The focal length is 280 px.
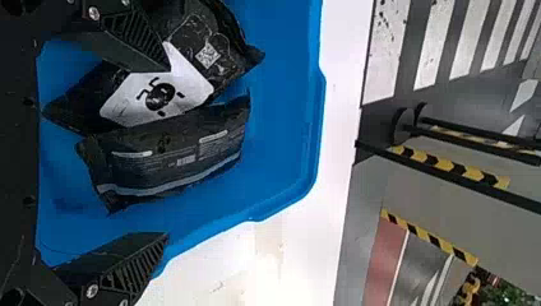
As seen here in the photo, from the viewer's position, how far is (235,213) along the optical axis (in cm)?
23.4

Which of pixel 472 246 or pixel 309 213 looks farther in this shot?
pixel 472 246

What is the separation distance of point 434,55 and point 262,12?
255.8 cm

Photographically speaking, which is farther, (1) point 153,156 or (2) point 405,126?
(2) point 405,126

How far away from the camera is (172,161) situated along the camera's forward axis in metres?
0.20

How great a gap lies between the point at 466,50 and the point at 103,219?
3.44m

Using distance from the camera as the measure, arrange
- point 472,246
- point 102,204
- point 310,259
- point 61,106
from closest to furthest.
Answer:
point 61,106 < point 102,204 < point 310,259 < point 472,246

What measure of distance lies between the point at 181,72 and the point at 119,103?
47 mm

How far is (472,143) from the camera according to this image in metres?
1.88

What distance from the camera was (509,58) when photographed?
3.87 meters

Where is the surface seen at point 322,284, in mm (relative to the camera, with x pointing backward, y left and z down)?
(-541, -101, 262)

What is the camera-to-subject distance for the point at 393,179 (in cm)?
240.8

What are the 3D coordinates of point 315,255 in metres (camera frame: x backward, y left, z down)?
(-0.486, -0.079, 0.183)

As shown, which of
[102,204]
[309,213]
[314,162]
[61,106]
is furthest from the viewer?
[309,213]

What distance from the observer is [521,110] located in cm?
579.9

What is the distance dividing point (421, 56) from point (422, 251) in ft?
10.44

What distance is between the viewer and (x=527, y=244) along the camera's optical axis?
1784 millimetres

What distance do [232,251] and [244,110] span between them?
0.20 meters

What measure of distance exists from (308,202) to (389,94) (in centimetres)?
186.5

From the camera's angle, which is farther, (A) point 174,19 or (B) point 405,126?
(B) point 405,126

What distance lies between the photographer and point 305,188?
0.898 ft

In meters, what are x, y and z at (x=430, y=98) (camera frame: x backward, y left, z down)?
(-2.538, -1.478, -0.493)

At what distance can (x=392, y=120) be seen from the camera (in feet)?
7.16
